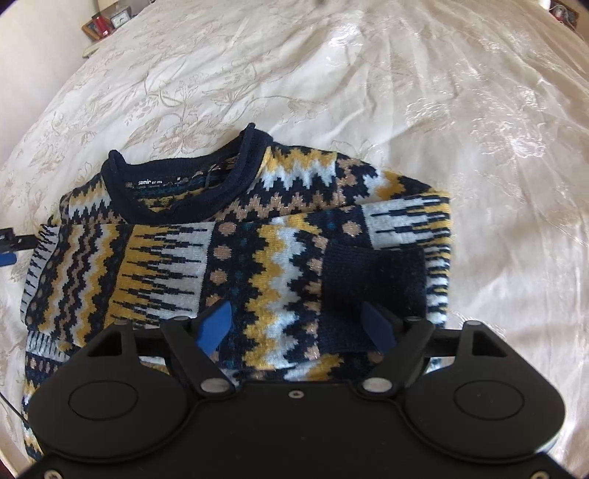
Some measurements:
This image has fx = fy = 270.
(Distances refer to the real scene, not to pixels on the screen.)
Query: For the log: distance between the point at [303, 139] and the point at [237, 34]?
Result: The distance separating the point at [303, 139] and the point at [237, 34] is roughly 323mm.
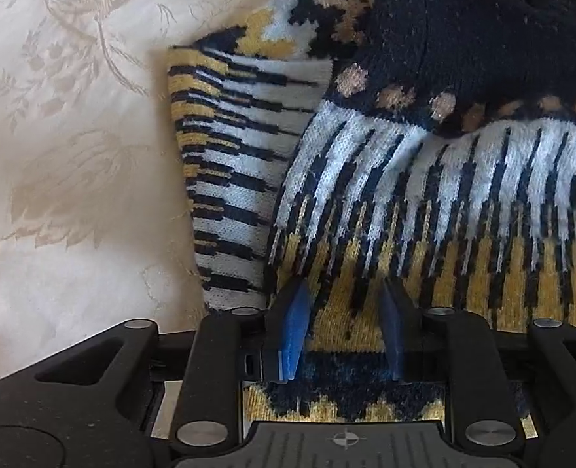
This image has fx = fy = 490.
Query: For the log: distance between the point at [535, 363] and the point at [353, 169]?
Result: The distance separating the point at [535, 363] and the point at [353, 169] is roughly 95mm.
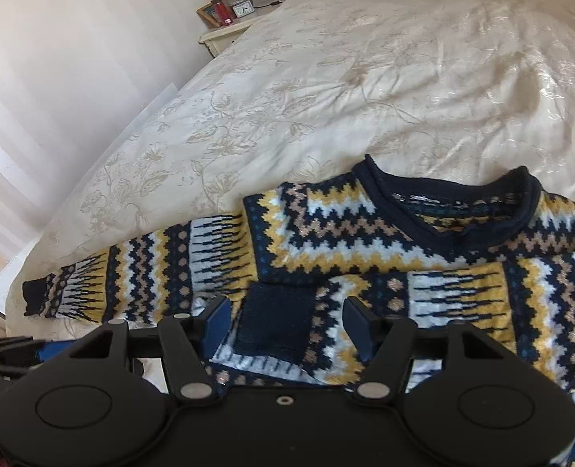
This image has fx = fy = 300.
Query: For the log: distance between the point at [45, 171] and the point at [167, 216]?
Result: The distance separating the point at [45, 171] and the point at [167, 216] is roughly 1053mm.
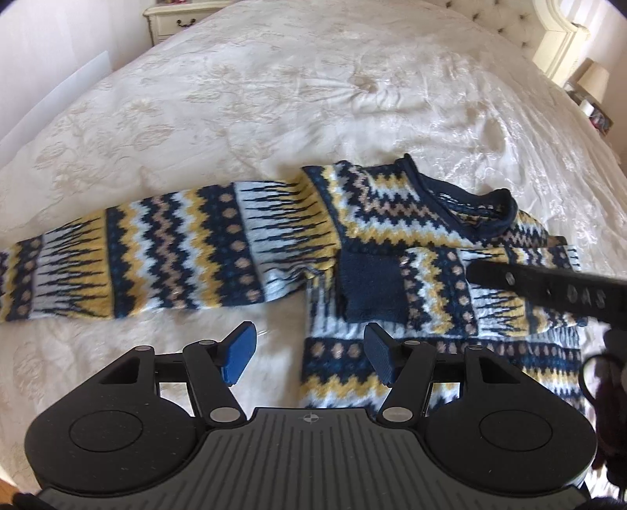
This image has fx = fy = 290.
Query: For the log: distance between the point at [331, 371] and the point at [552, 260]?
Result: The distance separating the point at [331, 371] and the point at [552, 260] is roughly 374mm.
